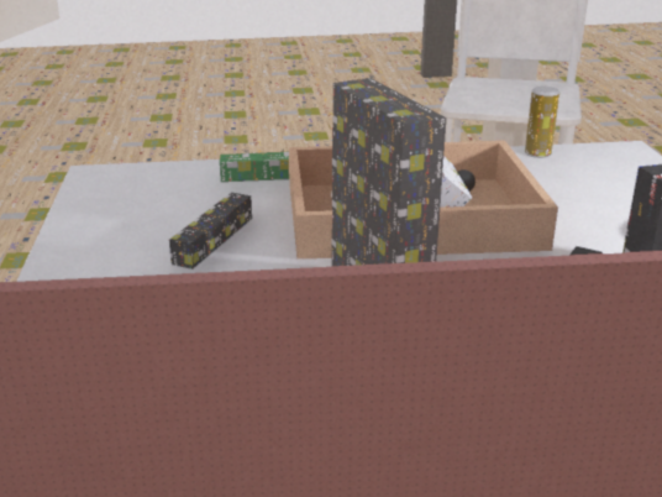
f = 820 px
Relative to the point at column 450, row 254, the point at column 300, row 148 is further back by 0.21 m.
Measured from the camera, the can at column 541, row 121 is 1.63 m away.
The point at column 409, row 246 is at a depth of 1.02 m.
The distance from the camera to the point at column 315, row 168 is 1.52 m.
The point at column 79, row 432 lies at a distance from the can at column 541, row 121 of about 1.12 m.
